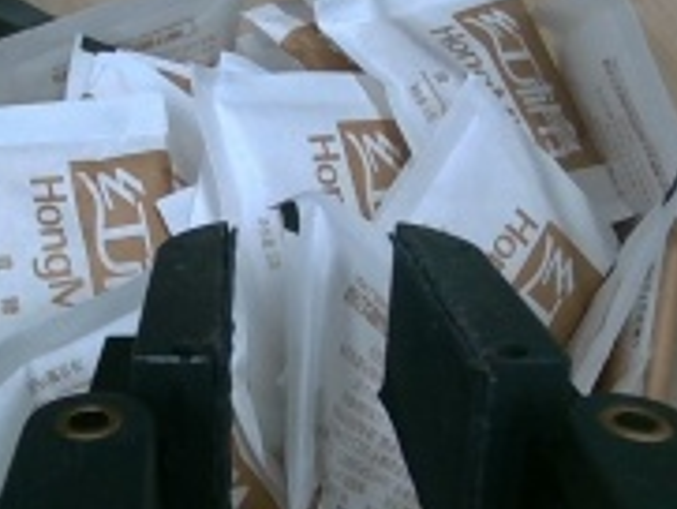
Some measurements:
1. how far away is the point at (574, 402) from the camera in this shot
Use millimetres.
around 76 millimetres
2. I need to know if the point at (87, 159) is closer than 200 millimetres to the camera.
yes
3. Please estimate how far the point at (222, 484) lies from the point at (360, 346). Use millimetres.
around 51 millimetres
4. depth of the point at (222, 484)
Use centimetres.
around 7.7 centimetres
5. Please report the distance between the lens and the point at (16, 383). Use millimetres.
around 114 millimetres
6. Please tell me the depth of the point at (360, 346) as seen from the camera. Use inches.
around 4.9 inches
